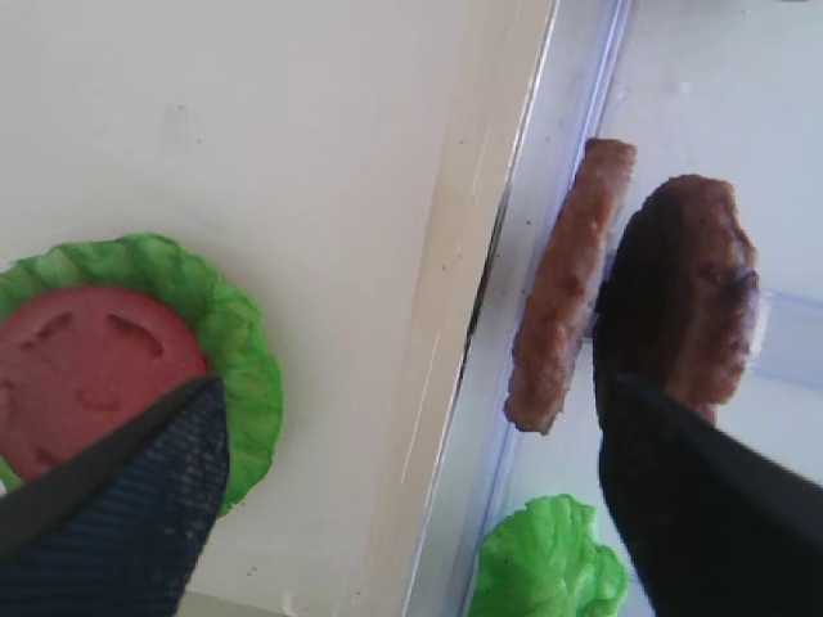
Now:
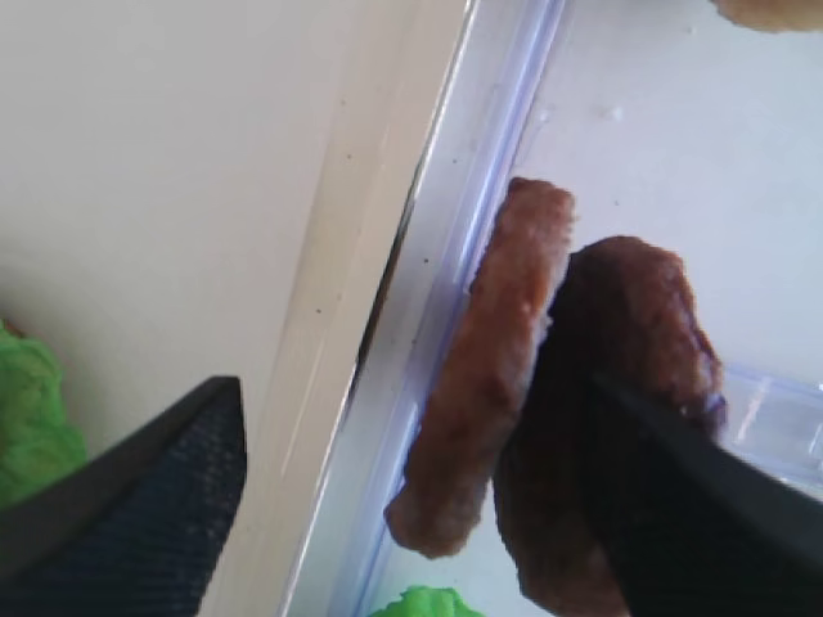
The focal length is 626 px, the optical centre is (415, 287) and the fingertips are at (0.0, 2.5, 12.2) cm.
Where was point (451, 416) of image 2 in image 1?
[543, 305]
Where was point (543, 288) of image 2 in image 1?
[607, 211]
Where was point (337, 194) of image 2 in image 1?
[453, 170]
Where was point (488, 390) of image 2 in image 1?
[568, 285]
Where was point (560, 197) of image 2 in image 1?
[623, 148]
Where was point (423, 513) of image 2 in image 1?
[528, 382]
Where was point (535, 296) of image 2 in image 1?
[601, 217]
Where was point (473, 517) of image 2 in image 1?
[565, 381]
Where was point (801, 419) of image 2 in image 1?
out of view
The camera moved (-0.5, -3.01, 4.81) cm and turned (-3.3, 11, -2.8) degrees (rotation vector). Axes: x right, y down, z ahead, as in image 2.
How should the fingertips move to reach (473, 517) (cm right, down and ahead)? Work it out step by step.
Match in image 1: (565, 381)
Lens distortion: small
With the camera's turn undone = (565, 381) rotated by (3.3, -11, 2.8) degrees = (438, 346)
Parallax in y = 346 - 517 = -171 px
Pixels from centre = 346 - 287 = 59 px
Depth = (focal length × move down - pixels from centre × move ahead) / parallax = (626 × (-3.01) - 59 × 4.81) / (-171) = (-1884.26 - 283.79) / (-171) = -2168.05 / (-171) = 12.7 cm
Right of the camera = (x - centre x) × depth / focal length = (473 - 415) × 12.7 / 626 = 1.2 cm
Down from the camera = (y - centre y) × depth / focal length = (517 - 287) × 12.7 / 626 = 4.7 cm
Offset = (right, down, depth) - fingertips = (1.2, 4.7, 12.7) - (0.0, 2.5, 12.2) = (1.2, 2.2, 0.5) cm
Would closing now pinch that exact spot? no
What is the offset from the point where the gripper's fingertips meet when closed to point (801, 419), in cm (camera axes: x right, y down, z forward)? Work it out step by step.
Match in image 1: out of view, so can't triangulate
Depth by eye ≈ 22.6 cm
Right of the camera ≈ 13.8 cm
Down from the camera ≈ 4.7 cm
Offset = (right, down, depth) - fingertips = (13.8, 4.7, 22.6) - (0.0, 2.5, 12.2) = (13.8, 2.2, 10.4) cm
Would closing now pinch that exact spot? no
